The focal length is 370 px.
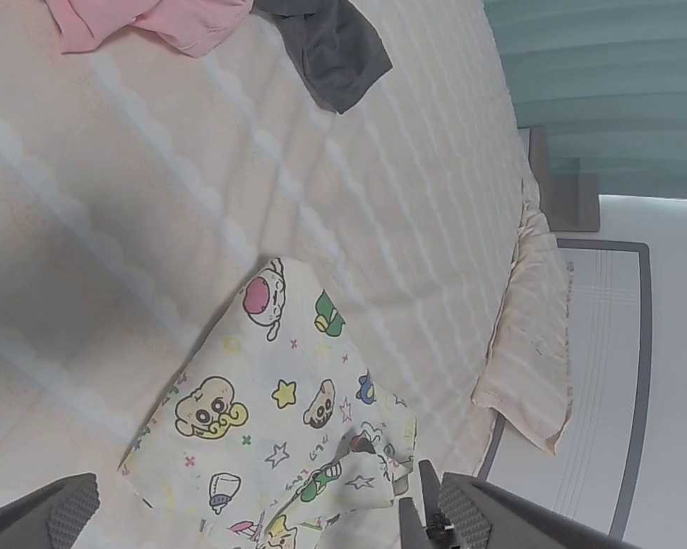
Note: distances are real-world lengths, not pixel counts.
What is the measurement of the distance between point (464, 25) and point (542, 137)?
98.2cm

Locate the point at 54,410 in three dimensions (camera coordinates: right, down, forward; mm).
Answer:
(-161, 76, 156)

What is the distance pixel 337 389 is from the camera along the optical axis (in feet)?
1.060

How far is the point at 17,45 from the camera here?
0.133m

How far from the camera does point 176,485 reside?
185mm

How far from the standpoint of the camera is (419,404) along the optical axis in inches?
22.17

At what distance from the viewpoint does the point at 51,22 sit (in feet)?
0.479

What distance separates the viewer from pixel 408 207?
489 mm

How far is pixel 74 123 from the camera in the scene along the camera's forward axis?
0.542ft

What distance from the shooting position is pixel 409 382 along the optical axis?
1.708 ft

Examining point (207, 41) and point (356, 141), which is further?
point (356, 141)

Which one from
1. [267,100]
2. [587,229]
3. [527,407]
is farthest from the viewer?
[587,229]

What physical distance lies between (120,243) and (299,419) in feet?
0.594

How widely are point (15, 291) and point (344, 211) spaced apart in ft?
0.962

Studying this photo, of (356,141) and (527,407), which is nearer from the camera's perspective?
(356,141)

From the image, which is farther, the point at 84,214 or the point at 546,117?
the point at 546,117

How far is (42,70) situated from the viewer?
146mm

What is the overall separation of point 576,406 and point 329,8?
3.994 feet

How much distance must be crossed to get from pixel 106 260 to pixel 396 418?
0.355 m

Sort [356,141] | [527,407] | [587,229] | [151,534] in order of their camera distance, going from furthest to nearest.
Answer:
[587,229], [527,407], [356,141], [151,534]

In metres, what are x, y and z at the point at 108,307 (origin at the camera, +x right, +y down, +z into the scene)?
(-0.137, 0.018, 0.186)

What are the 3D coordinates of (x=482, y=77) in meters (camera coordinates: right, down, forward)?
(0.347, -0.471, 0.829)

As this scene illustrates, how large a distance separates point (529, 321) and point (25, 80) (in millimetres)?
1057
